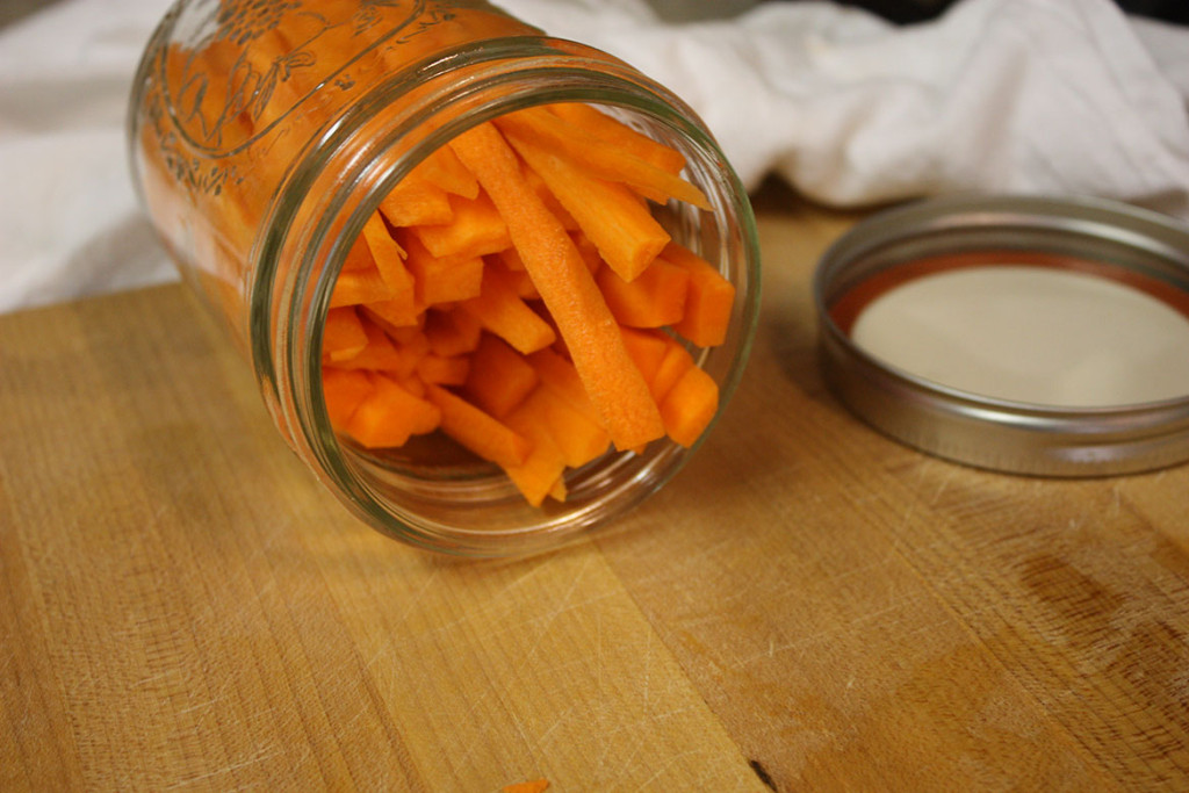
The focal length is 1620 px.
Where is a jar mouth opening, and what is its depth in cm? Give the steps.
Location: (358, 193)
Endpoints: (415, 542), (579, 47)
Apparent span = √((579 - 415)² + (542 - 47)²) = 521 px
Actual span ≈ 8.2 cm
Depth = focal length × actual span / apparent span = 1620 × 8.2 / 521 = 25.5 cm
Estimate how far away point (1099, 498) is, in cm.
28.9
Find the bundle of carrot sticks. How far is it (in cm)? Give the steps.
Location: (530, 300)
Endpoints: (323, 382), (707, 207)
Apparent span = √((707 - 323)² + (382 - 207)²) = 422 px
Actual span ≈ 6.8 cm
Depth = focal length × actual span / apparent span = 1620 × 6.8 / 422 = 26.1 cm
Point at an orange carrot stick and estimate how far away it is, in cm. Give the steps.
Location: (564, 290)
Endpoints: (477, 127), (648, 440)
Apparent span = √((648 - 477)² + (440 - 127)²) = 357 px
Actual span ≈ 5.5 cm
Depth = focal length × actual span / apparent span = 1620 × 5.5 / 357 = 25.0 cm
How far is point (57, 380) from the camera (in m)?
0.33
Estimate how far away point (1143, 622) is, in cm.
26.2
